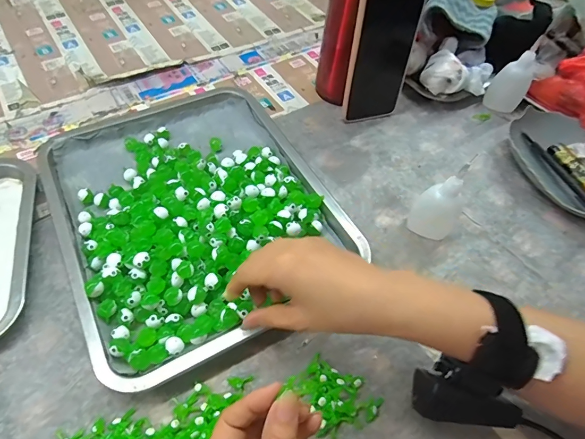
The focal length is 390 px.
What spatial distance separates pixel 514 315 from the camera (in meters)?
0.272

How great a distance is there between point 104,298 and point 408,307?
9.94 inches

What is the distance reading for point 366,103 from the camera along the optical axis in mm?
526

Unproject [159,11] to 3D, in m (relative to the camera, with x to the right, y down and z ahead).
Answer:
(-0.220, -0.341, 0.625)

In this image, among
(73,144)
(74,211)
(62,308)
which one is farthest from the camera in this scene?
(73,144)

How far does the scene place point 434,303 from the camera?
0.264 metres

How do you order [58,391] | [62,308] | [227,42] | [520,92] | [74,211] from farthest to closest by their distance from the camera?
[227,42] → [520,92] → [74,211] → [62,308] → [58,391]

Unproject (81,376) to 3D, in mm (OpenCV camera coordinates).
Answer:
(-171, 127, 305)

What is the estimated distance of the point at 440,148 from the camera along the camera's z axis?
0.500 meters

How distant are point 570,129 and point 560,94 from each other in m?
0.051

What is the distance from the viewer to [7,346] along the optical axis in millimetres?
311

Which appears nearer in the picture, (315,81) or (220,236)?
(220,236)

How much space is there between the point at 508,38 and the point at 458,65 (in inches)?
3.90

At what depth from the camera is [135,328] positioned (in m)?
0.325

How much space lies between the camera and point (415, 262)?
0.401 metres

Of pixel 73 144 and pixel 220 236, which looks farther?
pixel 73 144

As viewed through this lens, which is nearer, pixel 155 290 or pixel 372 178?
pixel 155 290

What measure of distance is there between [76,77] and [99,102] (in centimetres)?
6.6

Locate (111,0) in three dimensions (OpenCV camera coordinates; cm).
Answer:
(-30.4, -36.7, 63.3)

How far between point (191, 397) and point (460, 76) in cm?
48.5

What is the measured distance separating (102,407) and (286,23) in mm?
603

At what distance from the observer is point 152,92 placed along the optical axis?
0.517 m

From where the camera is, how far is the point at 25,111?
0.470 metres
